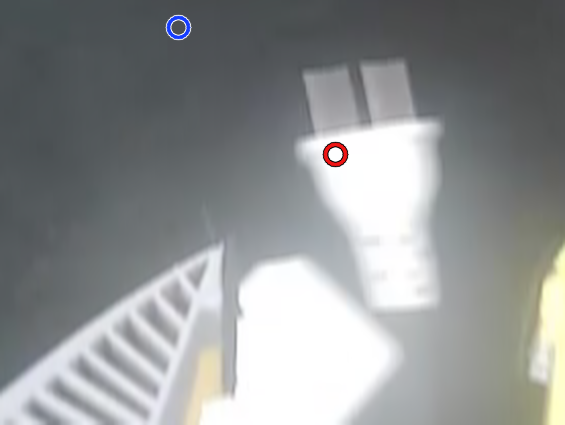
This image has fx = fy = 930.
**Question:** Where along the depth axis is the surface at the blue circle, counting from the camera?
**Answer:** That's 22.1cm.

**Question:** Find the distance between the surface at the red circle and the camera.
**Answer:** Roughly 21.0cm from the viewpoint.

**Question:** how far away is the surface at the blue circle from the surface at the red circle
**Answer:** Around 5.0cm.

